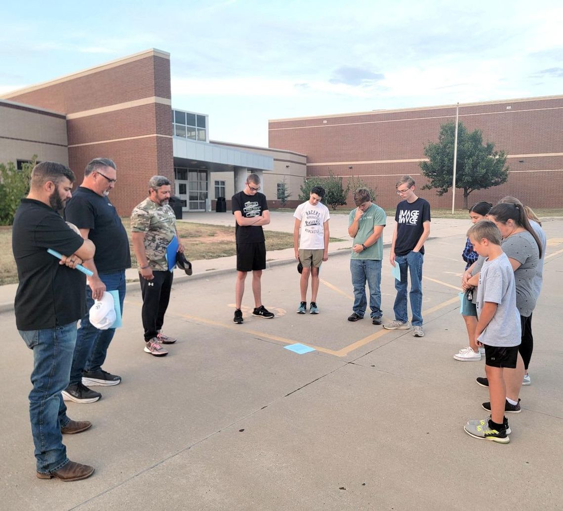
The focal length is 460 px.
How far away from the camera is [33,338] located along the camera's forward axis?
2793mm

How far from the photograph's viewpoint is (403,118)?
4947 cm

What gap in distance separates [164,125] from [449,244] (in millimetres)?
16978

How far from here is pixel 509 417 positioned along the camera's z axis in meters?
3.69

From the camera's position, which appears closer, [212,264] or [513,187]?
[212,264]

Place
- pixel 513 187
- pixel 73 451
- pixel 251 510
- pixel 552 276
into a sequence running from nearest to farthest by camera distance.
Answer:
pixel 251 510 < pixel 73 451 < pixel 552 276 < pixel 513 187

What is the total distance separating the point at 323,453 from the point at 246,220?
3.71 meters

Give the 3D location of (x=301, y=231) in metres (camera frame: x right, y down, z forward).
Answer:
(0.30, -0.35, 6.84)

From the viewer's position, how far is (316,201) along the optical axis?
6660 mm

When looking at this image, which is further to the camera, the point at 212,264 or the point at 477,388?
the point at 212,264

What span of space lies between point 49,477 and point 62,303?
1.09 metres

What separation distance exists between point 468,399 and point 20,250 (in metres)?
3.66

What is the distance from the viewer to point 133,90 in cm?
2578

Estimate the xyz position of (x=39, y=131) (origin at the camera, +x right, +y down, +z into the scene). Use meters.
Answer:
(-14.72, -7.56, 27.88)

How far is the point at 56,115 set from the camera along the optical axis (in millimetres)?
28875

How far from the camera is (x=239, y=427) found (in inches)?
137

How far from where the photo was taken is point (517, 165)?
151 ft

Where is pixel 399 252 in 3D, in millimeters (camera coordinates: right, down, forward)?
(1543, -39, 5984)

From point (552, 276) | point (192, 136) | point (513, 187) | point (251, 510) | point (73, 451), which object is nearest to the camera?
point (251, 510)

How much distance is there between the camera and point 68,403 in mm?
3926

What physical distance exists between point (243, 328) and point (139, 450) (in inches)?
118

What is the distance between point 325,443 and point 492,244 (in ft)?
6.09

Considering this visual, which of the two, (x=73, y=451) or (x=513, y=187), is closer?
(x=73, y=451)
